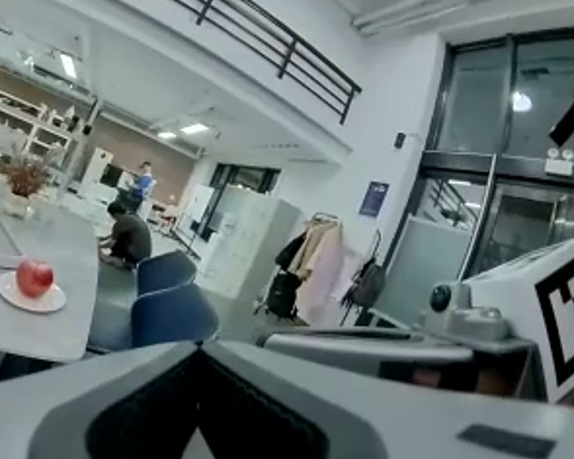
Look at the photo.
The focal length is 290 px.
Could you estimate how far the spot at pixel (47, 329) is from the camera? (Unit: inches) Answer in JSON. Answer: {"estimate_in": 16.0}
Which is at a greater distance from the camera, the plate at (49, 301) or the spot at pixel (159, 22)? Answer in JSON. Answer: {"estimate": "spot at pixel (159, 22)"}
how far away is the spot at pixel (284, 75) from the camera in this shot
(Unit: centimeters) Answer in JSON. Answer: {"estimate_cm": 366.4}
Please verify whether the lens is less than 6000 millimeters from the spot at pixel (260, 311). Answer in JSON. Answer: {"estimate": true}
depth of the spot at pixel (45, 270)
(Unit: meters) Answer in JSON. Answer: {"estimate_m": 0.466}
